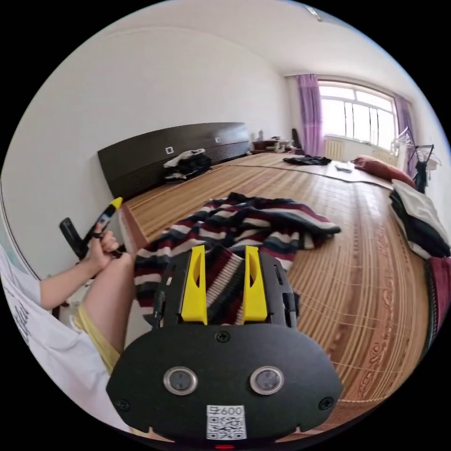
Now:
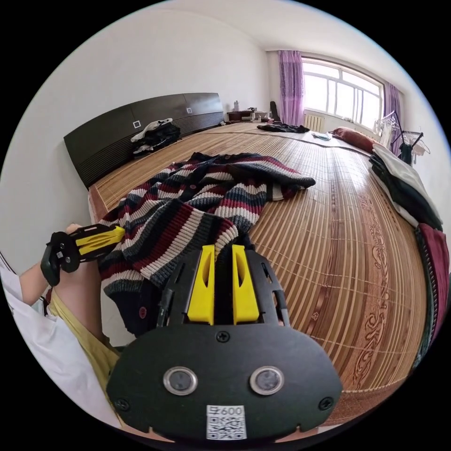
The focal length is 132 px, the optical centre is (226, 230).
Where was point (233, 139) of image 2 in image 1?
[262, 174]
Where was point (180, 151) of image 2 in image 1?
[213, 184]
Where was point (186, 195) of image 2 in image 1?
[227, 238]
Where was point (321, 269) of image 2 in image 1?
[341, 310]
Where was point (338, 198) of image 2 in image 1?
[360, 244]
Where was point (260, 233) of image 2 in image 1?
[294, 280]
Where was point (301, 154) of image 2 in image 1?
[327, 194]
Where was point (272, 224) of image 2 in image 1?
[305, 271]
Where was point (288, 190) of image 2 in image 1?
[318, 239]
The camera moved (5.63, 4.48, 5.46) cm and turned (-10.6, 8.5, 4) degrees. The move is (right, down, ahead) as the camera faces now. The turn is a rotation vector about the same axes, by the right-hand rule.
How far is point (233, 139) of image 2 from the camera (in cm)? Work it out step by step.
Same point in image 1: (262, 174)
Lens distortion: too large to triangulate
Estimated depth ~ 78.8 cm
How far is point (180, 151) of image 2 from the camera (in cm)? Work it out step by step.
Same point in image 1: (213, 184)
Lens distortion: too large to triangulate
Estimated depth ~ 73.4 cm
